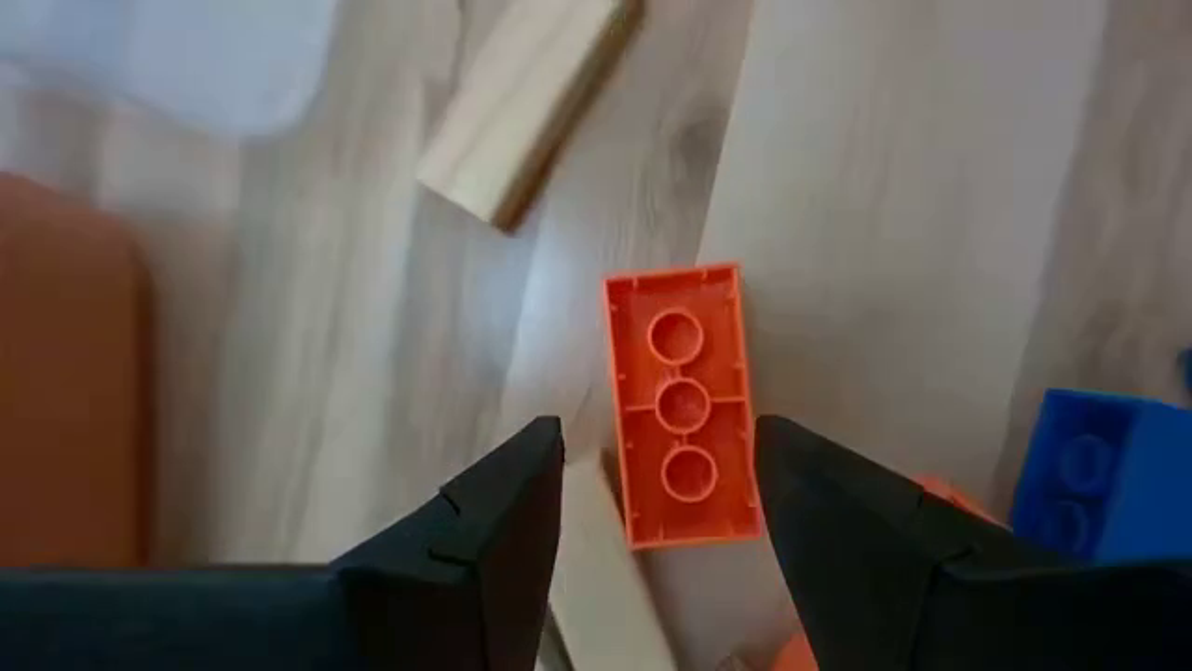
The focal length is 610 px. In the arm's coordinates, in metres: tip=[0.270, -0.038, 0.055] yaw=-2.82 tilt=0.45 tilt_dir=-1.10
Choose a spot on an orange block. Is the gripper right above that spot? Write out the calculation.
Orange block: at (673, 308)
Spot straight below the gripper: (655, 435)
Error right in the picture ≈ 0.004 m
Error up in the picture ≈ 0.029 m
Picture right, in the arm's axes = (cos(yaw), sin(yaw)) = (cos(-2.82), sin(-2.82)) = (-0.949, -0.316)
Picture up, in the arm's axes = (-sin(yaw), cos(yaw)) = (0.316, -0.949)
Move = error right × picture right + error up × picture up = 0.004 × (-0.949, -0.316) + 0.029 × (0.316, -0.949) = (0.005, -0.029) m
New position = tip + move = (0.270, -0.038) + (0.005, -0.029) = (0.275, -0.067) m
Distance to move = √(0.005² + (-0.029)²) = 0.029 m
Lined up (within 0.02 m)? 0.029 ≥ 0.02, so no
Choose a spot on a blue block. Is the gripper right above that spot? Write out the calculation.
Blue block: at (1103, 496)
Spot straight below the gripper: (655, 435)
Error right in the picture ≈ 0.096 m
Error up in the picture ≈ -0.013 m
Picture right, in the arm's axes = (cos(yaw), sin(yaw)) = (cos(-2.82), sin(-2.82)) = (-0.949, -0.316)
Picture up, in the arm's axes = (-sin(yaw), cos(yaw)) = (0.316, -0.949)
Move = error right × picture right + error up × picture up = 0.096 × (-0.949, -0.316) + (-0.013) × (0.316, -0.949) = (-0.095, -0.018) m
New position = tip + move = (0.270, -0.038) + (-0.095, -0.018) = (0.175, -0.056) m
Distance to move = √((-0.095)² + (-0.018)²) = 0.097 m
Lined up (within 0.02 m)? 0.097 ≥ 0.02, so no
